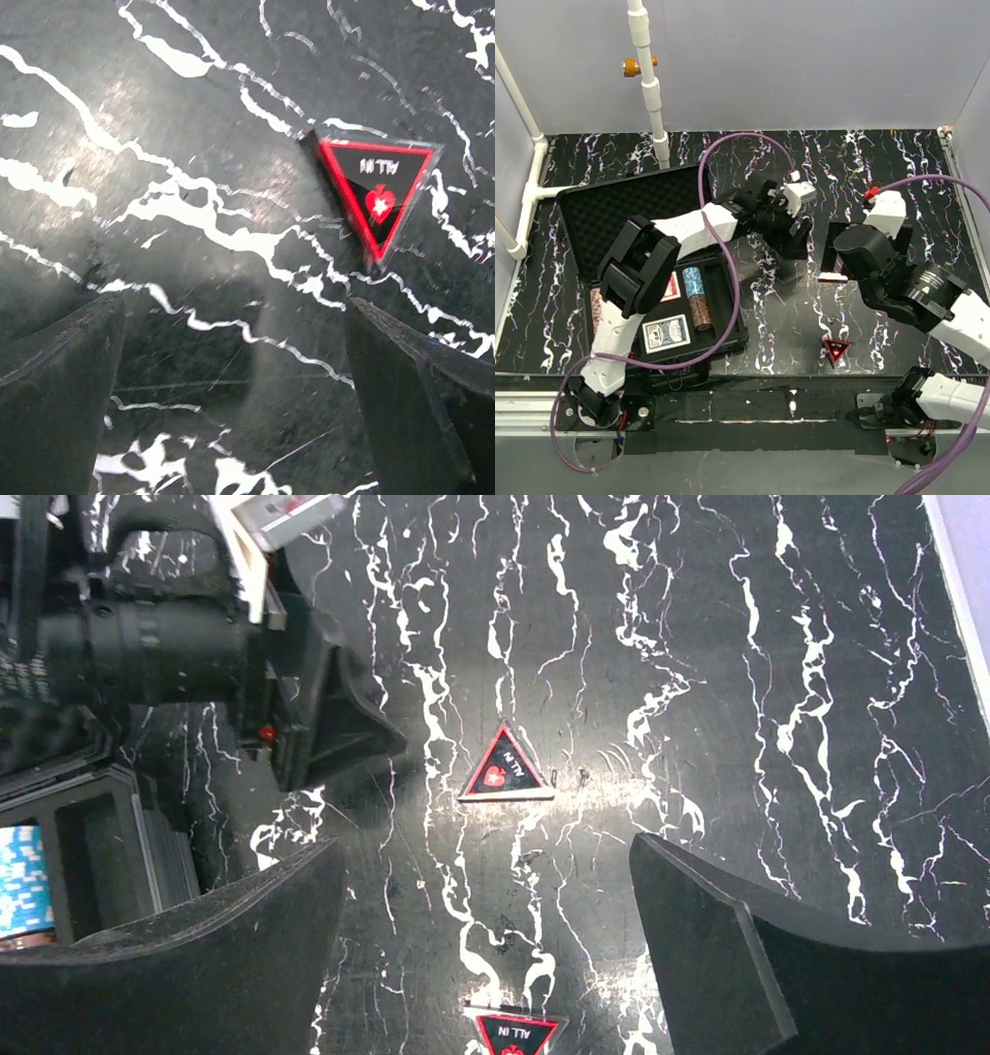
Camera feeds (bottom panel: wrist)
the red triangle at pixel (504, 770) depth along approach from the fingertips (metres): 0.159
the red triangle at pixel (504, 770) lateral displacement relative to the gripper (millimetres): right: 10
